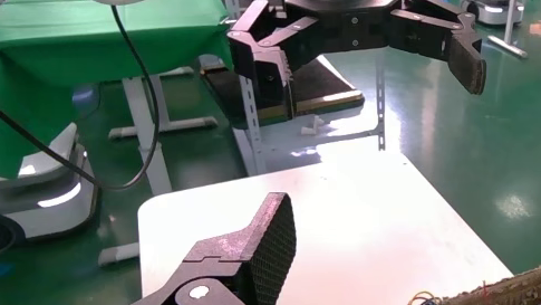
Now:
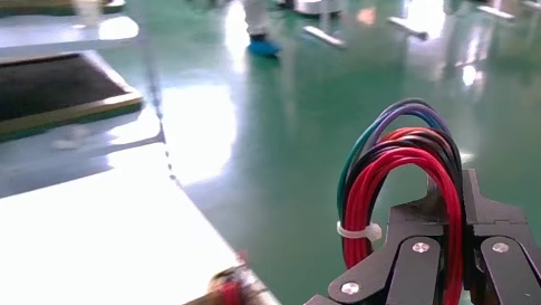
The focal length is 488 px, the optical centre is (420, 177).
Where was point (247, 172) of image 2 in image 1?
[437, 170]
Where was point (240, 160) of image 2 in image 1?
[430, 158]
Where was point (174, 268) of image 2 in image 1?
[428, 245]
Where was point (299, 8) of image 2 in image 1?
[483, 18]
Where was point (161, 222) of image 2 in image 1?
[409, 204]
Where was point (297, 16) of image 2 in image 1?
[480, 26]
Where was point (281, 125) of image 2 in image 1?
[466, 129]
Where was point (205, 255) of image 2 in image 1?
[452, 237]
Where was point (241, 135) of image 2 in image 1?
[430, 135]
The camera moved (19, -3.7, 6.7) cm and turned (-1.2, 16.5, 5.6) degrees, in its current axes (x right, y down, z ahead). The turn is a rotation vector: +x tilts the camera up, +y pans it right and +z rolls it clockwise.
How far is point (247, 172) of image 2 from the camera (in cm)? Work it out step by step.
Match in image 1: (437, 170)
Lens distortion: small
Without the rotation = (437, 170) rotated by (1.2, -16.5, -5.6) degrees = (293, 165)
Parallax in x = 293 - 247 = 46 px
Pixels from centre = 293 - 420 = -127 px
Depth = (focal length × move right - pixels from centre × move ahead) / parallax = (488 × 19 - (-127) × 6.7) / 46 = (9272 - (-850.9)) / 46 = 10122.9 / 46 = 220.1 cm
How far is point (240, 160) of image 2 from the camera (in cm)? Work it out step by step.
Match in image 1: (430, 158)
Lens distortion: small
Without the rotation = (430, 158) rotated by (1.2, -16.5, -5.6) degrees = (284, 153)
Parallax in x = 284 - 240 = 44 px
Pixels from centre = 284 - 420 = -136 px
Depth = (focal length × move right - pixels from centre × move ahead) / parallax = (488 × 19 - (-136) × 6.7) / 44 = (9272 - (-911.2)) / 44 = 10183.2 / 44 = 231.4 cm
